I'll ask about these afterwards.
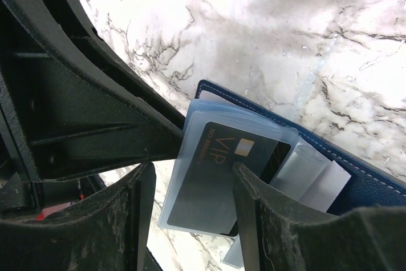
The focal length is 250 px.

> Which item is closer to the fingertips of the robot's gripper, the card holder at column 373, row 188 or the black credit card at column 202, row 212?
black credit card
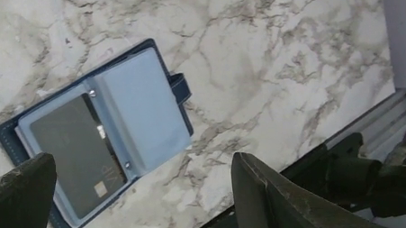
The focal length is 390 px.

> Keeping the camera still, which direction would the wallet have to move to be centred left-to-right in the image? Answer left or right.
right
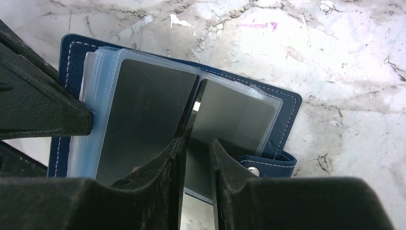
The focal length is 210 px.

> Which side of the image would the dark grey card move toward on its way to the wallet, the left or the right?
right
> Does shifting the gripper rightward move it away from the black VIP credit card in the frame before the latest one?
yes
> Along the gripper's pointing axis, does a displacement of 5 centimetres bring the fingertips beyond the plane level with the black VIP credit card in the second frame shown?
no
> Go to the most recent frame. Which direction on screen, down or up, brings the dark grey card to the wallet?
down
